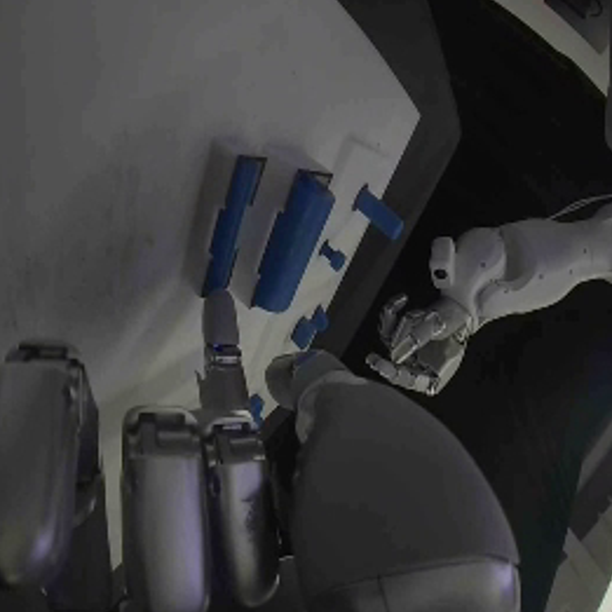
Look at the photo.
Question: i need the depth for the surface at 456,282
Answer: ~47.3 cm.

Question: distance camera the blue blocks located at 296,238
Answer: ~16.1 cm.

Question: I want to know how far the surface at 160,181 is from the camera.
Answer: ~10.9 cm.

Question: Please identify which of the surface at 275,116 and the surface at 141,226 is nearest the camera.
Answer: The surface at 141,226.

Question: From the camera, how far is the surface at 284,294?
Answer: ~17.7 cm.

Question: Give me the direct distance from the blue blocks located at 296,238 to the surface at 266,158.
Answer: ~3.9 cm.

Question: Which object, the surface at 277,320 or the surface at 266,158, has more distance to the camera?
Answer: The surface at 277,320.

